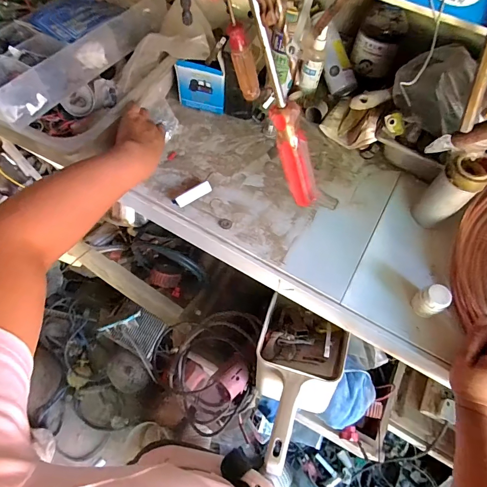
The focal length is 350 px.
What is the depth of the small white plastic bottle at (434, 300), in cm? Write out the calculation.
Opposite edges: (412, 309), (450, 292)
Real size ≈ 5.6 cm
Size in pixels = √((450 − 412)² + (309 − 292)²) = 42 px
Depth = focal length × real size ÷ size in pixels = 350 × 5.6 ÷ 42 = 46.7 cm
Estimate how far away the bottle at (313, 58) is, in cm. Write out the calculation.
Opposite edges: (325, 27), (309, 94)
Real size ≈ 12.7 cm
Size in pixels = √((325 − 309)² + (94 − 27)²) = 69 px
Depth = focal length × real size ÷ size in pixels = 350 × 12.7 ÷ 69 = 64.4 cm
